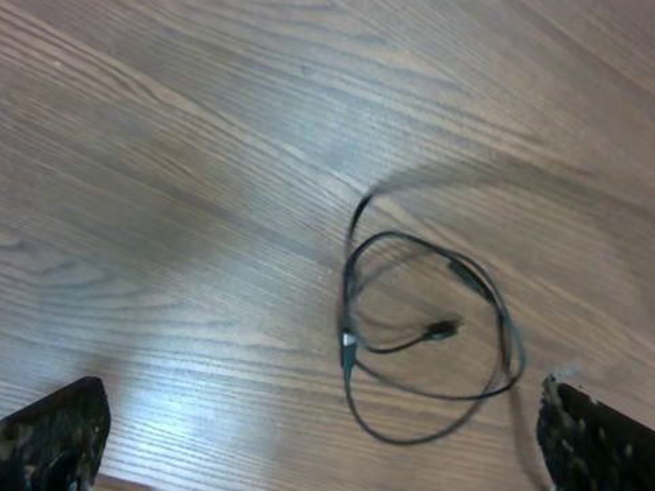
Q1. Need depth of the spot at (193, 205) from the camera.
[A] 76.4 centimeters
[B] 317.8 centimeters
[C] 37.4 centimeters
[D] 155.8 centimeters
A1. [C]

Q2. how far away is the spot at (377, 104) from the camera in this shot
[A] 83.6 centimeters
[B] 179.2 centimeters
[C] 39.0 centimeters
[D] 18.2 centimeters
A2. [C]

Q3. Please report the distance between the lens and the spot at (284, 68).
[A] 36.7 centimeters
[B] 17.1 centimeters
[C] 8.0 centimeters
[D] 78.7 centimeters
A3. [A]

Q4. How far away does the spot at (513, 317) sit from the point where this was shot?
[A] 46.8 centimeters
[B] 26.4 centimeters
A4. [A]

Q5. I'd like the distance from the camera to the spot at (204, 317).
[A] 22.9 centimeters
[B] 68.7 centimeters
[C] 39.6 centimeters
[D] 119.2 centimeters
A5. [C]

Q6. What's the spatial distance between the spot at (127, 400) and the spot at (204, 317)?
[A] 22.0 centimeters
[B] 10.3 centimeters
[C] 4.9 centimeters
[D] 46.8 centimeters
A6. [B]

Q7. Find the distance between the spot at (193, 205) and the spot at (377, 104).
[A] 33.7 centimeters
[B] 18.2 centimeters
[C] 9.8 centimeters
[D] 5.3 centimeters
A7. [B]

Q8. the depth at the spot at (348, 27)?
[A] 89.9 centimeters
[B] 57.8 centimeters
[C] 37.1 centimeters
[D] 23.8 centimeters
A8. [C]

